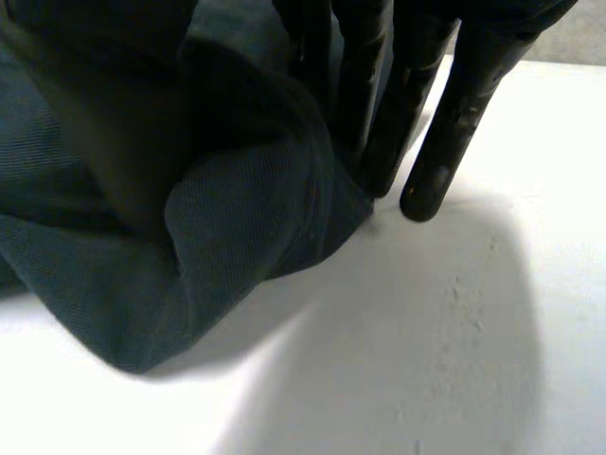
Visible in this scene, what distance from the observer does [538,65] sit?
1.595ft

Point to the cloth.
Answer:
(238,218)

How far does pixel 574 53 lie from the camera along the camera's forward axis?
50.1 cm

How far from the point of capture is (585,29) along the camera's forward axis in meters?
0.49
